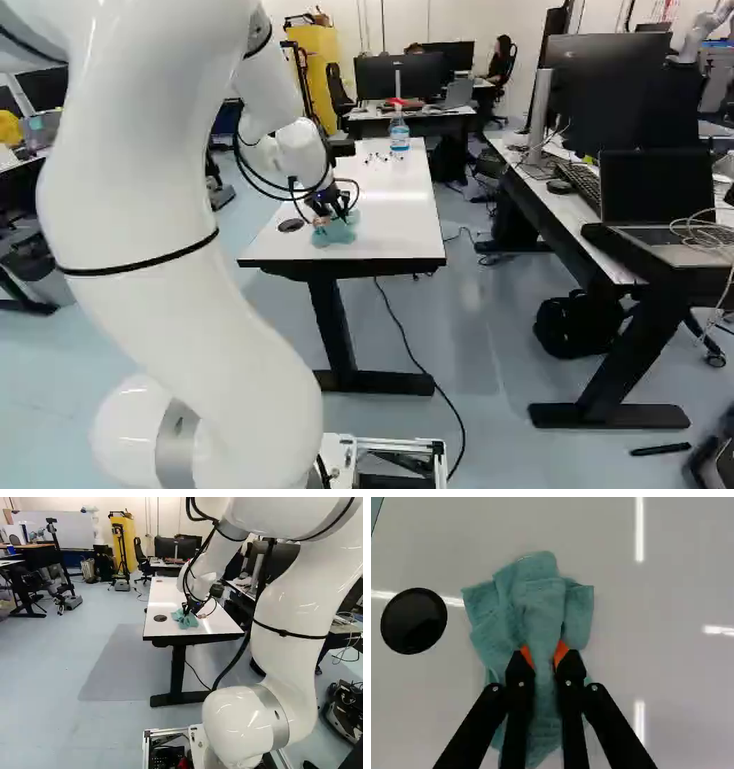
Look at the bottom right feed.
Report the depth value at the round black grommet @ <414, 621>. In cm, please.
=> It's roughly 22.3 cm from the lens.
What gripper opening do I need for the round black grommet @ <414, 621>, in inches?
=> Around 3.6 in, I'd say.
